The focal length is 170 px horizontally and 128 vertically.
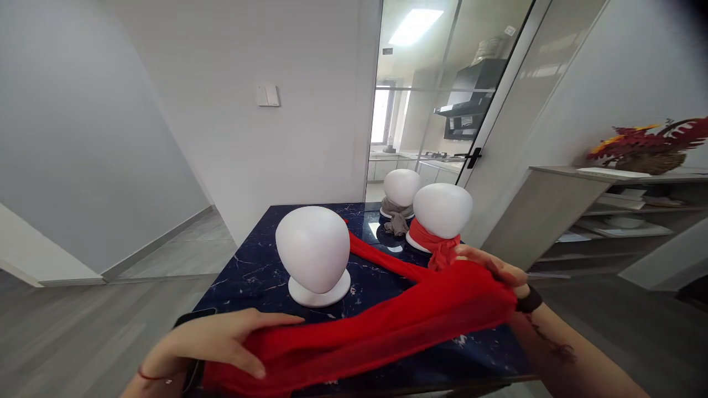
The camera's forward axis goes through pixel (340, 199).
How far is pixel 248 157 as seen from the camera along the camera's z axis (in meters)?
0.758

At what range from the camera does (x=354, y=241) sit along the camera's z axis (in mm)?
612

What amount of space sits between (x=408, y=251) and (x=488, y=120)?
115.4 cm

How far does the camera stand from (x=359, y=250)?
56.7 cm

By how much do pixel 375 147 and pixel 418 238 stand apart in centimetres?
311.8

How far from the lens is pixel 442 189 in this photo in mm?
529

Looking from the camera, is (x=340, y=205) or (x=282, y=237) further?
(x=340, y=205)

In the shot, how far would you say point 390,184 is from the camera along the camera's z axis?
2.480ft

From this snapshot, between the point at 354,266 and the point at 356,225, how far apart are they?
23.9 cm

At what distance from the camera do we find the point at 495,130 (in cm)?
103.1

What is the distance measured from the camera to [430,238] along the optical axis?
0.542 m

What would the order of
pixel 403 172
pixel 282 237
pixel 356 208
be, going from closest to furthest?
pixel 282 237 < pixel 403 172 < pixel 356 208

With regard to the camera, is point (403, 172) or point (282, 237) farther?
point (403, 172)

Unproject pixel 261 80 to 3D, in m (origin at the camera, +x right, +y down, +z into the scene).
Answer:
(-0.290, -0.580, 0.629)

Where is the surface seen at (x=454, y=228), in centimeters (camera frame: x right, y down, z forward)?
(32.7, 11.0, 49.0)

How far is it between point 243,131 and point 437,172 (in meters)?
2.256

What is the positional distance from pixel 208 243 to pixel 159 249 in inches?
14.19

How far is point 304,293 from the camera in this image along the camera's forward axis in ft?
1.352

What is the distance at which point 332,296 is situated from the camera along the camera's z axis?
16.13 inches

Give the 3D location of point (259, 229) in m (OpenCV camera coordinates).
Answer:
(-0.343, 0.170, 0.735)

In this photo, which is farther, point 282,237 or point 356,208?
point 356,208

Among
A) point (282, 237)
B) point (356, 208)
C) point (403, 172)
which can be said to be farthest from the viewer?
point (356, 208)

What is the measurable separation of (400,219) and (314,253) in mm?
497
